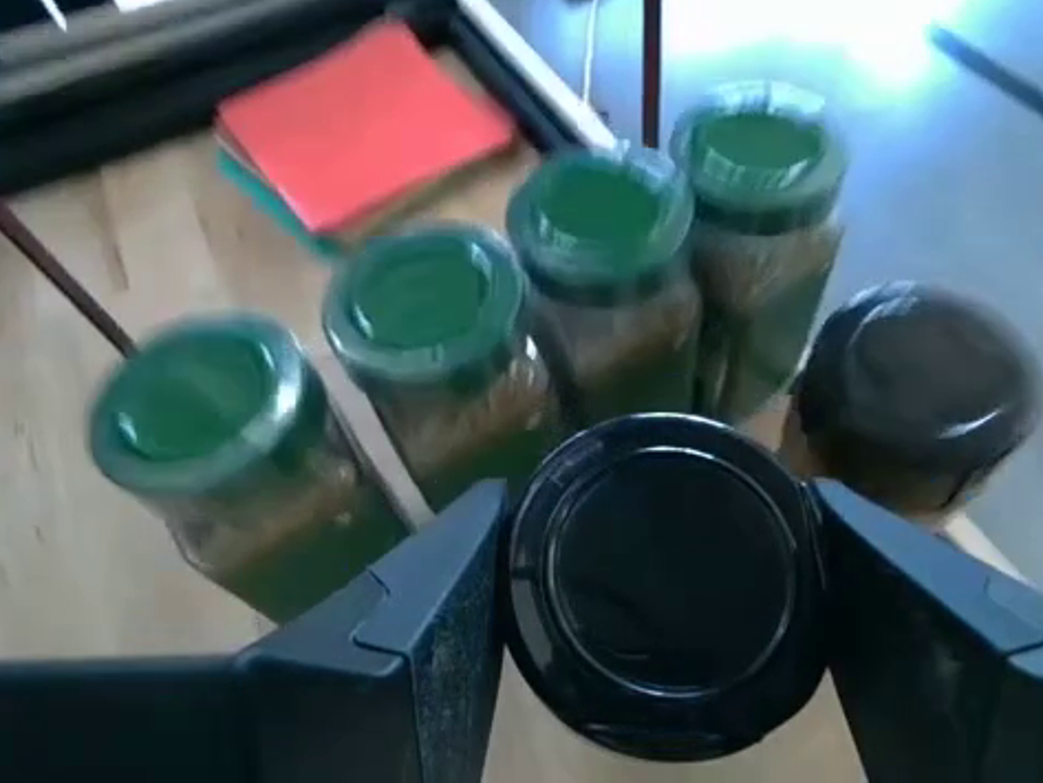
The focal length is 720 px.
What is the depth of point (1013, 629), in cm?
6.3
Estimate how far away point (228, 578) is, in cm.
16.0
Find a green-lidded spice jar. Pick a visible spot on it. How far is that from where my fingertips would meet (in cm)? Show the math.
Where the fingertips would meet: at (662, 515), depth ≈ 10.9 cm
Green-lidded spice jar: at (217, 437), depth ≈ 13.8 cm
Ahead = object depth − fingertip depth = 13.8 − 10.9 = 2.9 cm
Right of the fingertips ≈ -8.3 cm
Down from the fingertips ≈ -1.0 cm
Straight-line distance = √(ahead² + right² + down²) = √(2.9² + (-8.3)² + (-1.0)²) = 8.8 cm
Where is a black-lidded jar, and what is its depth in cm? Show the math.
Pixel: (918, 395)
Opposite edges: (810, 359), (1021, 441)
Apparent span = √((1021 − 810)² + (441 − 359)²) = 226 px
True span ≈ 4.1 cm
Depth = focal length × true span ÷ apparent span = 720 × 4.1 ÷ 226 = 13.1 cm
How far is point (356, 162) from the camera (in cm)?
39.1
